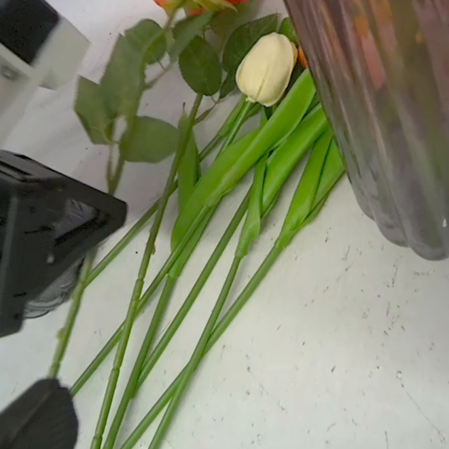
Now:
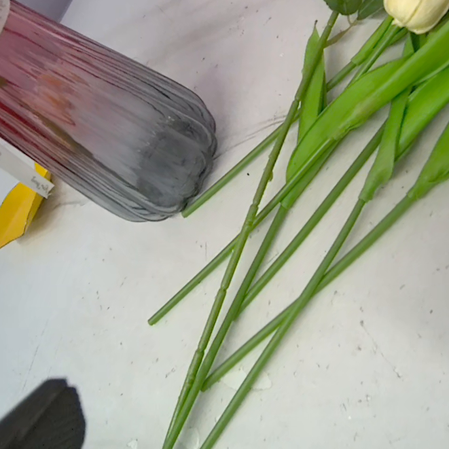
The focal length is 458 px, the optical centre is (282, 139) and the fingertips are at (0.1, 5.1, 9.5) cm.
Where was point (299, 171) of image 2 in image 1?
[183, 240]
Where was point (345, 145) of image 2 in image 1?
[220, 210]
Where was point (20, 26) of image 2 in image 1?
out of view
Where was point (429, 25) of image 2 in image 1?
[275, 99]
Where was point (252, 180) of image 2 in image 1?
[135, 257]
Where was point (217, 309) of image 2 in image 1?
[111, 391]
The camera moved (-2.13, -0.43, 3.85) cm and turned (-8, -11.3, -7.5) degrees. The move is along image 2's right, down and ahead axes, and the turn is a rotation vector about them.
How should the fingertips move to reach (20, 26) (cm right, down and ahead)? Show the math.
Same point in image 1: out of view, so can't triangulate
Estimated depth ≈ 24.2 cm
Right of the camera ≈ -13.9 cm
Down from the camera ≈ -5.6 cm
Offset = (right, down, depth) − fingertips = (-13.9, -5.6, 24.2) − (0.1, 5.1, 9.5) = (-14.0, -10.7, 14.7) cm
Between the fingers? no
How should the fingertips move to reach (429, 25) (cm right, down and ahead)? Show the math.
Same point in image 1: (275, 99)
Lens distortion: small
Corrected for the turn = (275, 99) rotated by (8, 11.3, 7.5) degrees = (377, 37)
Disparity in x = 377 − 429 = -52 px
Pixels from centre = 377 − 282 = 95 px
Depth = (focal length × move right − pixels from centre × move ahead) / disparity = (458 × (-2.13) − 95 × 3.85) / (-52) = (-975.54 − 365.75) / (-52) = -1341.29 / (-52) = 25.8 cm
Right of the camera ≈ 8.3 cm
Down from the camera ≈ -6.0 cm
Offset = (right, down, depth) − fingertips = (8.3, -6.0, 25.8) − (0.1, 5.1, 9.5) = (8.2, -11.1, 16.3) cm
Between the fingers? no
